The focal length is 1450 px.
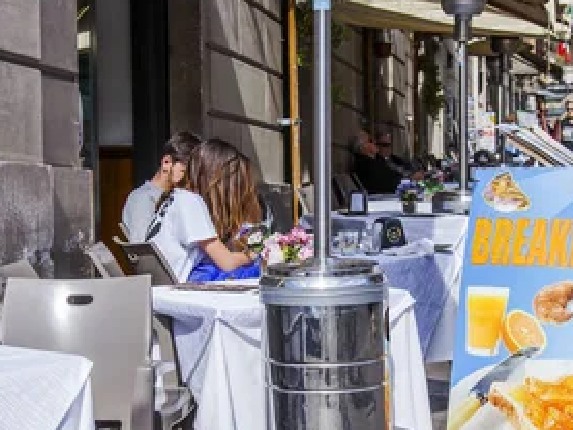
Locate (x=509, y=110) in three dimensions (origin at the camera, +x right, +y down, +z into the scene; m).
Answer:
(8.50, -3.97, 55.45)

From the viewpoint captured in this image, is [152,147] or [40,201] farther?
[152,147]

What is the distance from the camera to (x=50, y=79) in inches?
315

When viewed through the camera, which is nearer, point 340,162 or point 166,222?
point 166,222

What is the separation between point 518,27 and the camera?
50.4 ft

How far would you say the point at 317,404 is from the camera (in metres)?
4.87

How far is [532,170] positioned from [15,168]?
8.44 feet

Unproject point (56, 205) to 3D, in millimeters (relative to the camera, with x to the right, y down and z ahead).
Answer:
(-1247, -50, 7864)

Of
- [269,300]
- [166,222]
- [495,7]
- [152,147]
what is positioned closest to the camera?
[269,300]

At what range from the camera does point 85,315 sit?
16.7ft

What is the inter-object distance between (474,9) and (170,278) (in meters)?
4.96

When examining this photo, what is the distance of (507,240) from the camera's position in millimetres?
6308

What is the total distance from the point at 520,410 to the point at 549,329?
0.36 m

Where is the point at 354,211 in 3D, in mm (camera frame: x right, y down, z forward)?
(461, -21, 9807)

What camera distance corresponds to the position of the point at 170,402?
535cm

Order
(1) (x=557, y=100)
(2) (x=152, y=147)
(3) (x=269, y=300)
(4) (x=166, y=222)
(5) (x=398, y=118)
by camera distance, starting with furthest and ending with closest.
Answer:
(1) (x=557, y=100) → (5) (x=398, y=118) → (2) (x=152, y=147) → (4) (x=166, y=222) → (3) (x=269, y=300)

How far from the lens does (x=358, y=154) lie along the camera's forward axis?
1749 cm

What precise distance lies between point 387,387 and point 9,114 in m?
3.00

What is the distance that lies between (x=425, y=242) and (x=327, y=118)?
3018 millimetres

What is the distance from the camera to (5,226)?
7047 mm

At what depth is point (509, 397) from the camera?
6135 millimetres

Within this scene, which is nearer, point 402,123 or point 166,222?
point 166,222

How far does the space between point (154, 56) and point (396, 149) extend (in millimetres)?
14427
